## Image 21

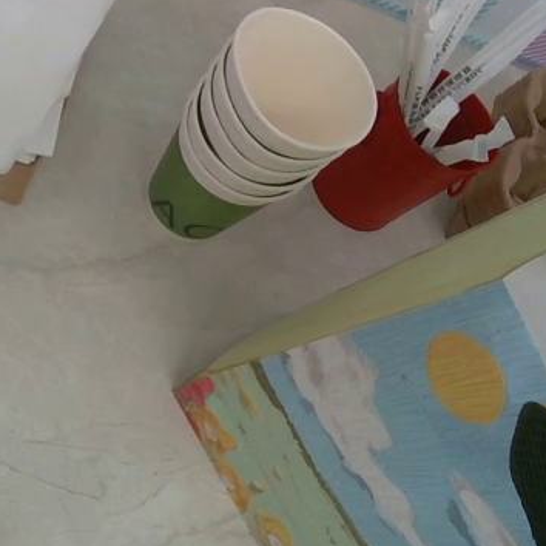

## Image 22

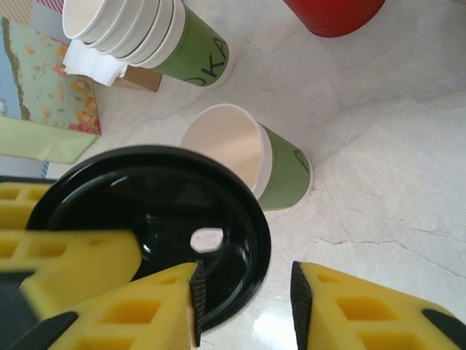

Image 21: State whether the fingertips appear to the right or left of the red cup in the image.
left
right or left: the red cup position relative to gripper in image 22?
right
